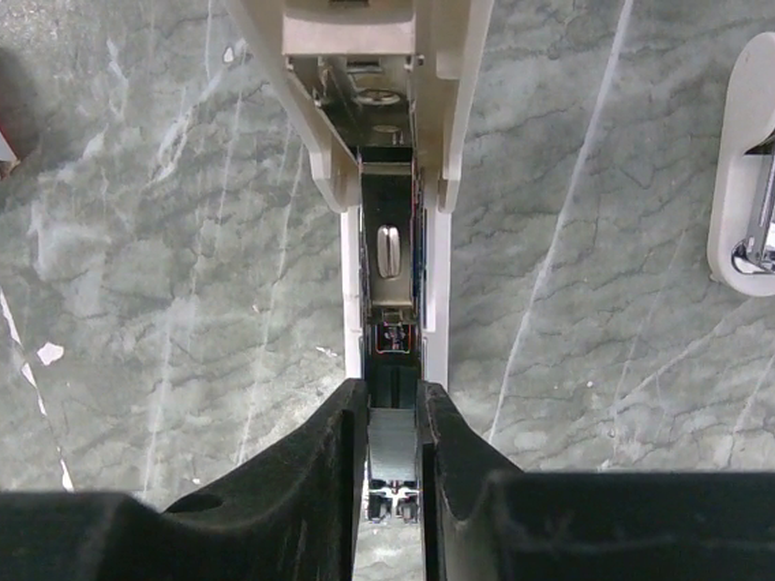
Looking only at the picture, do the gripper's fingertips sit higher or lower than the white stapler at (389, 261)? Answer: lower
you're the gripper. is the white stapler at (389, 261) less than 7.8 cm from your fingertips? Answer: yes
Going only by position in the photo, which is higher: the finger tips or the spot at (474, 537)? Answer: the finger tips
